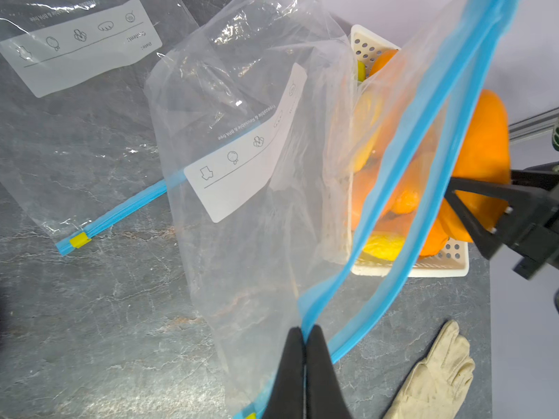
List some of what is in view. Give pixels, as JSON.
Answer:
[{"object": "clear bag", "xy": [251, 224]}]

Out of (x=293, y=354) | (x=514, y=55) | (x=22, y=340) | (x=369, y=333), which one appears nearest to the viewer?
(x=293, y=354)

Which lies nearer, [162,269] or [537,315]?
[162,269]

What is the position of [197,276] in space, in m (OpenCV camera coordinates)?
(-0.099, 0.077, 0.300)

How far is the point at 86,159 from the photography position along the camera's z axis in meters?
0.28

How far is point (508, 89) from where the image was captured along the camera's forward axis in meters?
0.48

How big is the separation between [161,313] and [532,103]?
840 mm

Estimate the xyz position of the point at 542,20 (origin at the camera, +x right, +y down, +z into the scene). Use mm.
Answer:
(436, -295, 350)

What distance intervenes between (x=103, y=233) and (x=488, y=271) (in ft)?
2.50

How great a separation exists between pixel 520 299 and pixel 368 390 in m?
0.44

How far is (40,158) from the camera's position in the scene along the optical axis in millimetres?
262

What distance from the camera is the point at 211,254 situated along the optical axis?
12.08 inches

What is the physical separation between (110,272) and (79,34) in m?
0.25

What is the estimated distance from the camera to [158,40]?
0.32 metres

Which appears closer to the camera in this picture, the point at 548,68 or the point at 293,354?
the point at 293,354

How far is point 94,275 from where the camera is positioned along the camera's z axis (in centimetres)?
26.7

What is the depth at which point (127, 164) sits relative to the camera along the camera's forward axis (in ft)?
0.95

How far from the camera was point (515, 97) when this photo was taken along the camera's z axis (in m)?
0.50
